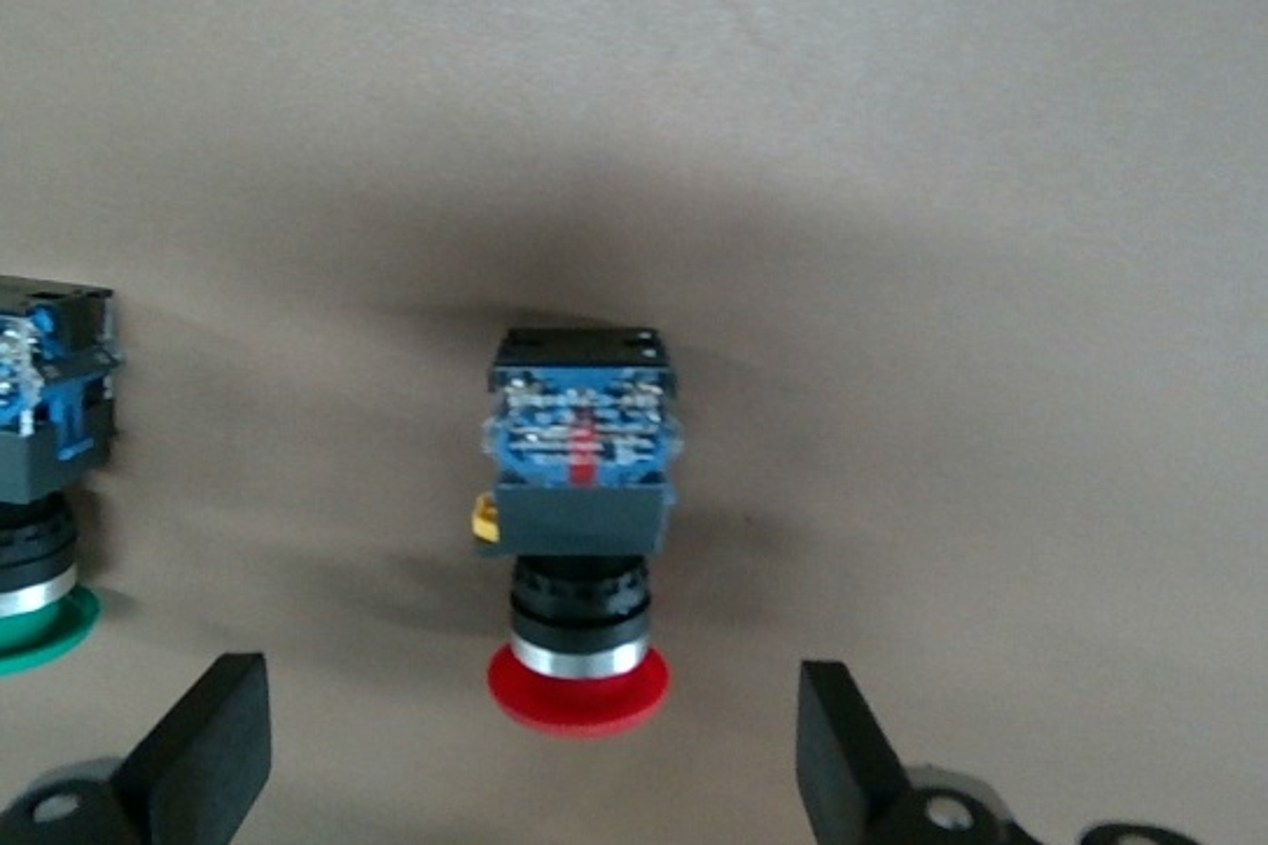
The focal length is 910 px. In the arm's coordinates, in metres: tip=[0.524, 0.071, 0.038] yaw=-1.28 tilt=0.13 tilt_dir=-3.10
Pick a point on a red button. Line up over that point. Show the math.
Red button: at (575, 689)
Going straight down, the gripper lands at: (547, 638)
Error right in the image ~ 0.005 m
Error up in the image ~ -0.014 m
Image right, in the arm's axes = (cos(yaw), sin(yaw)) = (cos(-1.28), sin(-1.28)) = (0.287, -0.958)
Image up, in the arm's axes = (-sin(yaw), cos(yaw)) = (0.958, 0.287)
Move = error right * image right + error up * image up = 0.005 * (0.287, -0.958) + (-0.014) * (0.958, 0.287) = (-0.012, -0.009) m
Target = tip + move = (0.524, 0.071) + (-0.012, -0.009) = (0.512, 0.062) m
Length of the move = sqrt((-0.012)**2 + (-0.009)**2) = 0.015 m
Lined up before the move (within 0.02 m)? 0.015 < 0.02, so yes
